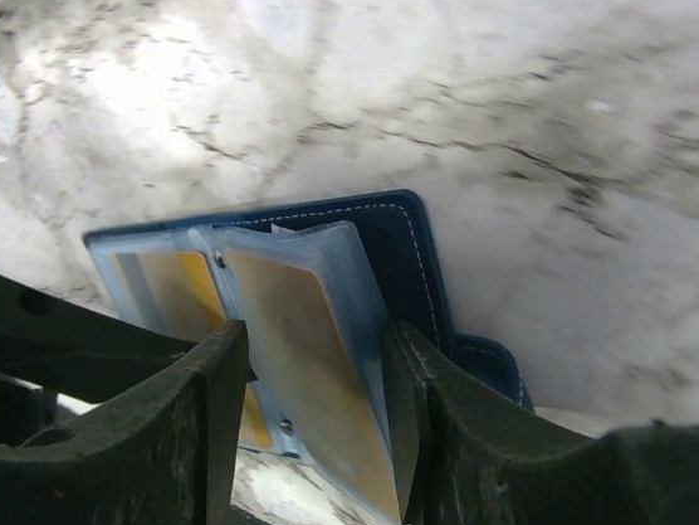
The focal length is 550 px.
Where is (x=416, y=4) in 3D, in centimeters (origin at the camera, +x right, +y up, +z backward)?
(1.4, 5.3, -11.2)

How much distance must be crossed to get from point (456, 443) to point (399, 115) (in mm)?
78

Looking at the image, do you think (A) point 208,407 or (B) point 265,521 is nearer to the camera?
(A) point 208,407

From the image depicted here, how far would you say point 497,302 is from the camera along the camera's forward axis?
13.5cm

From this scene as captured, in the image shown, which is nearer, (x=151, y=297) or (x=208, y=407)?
(x=208, y=407)

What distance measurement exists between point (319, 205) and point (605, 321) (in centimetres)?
7.8

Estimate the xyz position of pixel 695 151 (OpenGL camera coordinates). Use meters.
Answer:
(0.062, 0.020, -0.097)

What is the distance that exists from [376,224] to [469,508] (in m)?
0.088

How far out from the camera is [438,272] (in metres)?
0.140

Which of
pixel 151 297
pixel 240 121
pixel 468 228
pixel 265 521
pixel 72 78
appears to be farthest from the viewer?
pixel 265 521

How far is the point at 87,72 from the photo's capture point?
0.182m

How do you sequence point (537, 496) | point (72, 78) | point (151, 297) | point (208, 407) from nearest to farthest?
point (537, 496) < point (208, 407) < point (72, 78) < point (151, 297)

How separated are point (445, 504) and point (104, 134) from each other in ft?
0.567

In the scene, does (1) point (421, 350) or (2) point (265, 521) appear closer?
(1) point (421, 350)

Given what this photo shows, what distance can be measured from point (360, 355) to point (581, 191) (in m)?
0.077

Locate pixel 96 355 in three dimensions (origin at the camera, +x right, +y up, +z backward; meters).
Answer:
(-0.076, -0.028, -0.162)

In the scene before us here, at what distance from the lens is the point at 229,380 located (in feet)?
0.406

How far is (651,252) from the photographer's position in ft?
0.358

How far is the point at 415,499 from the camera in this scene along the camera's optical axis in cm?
10.5

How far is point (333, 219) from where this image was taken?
0.499 ft

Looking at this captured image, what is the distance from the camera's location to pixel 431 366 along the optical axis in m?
0.106

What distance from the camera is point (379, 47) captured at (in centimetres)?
12.1

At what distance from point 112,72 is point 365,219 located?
100 millimetres
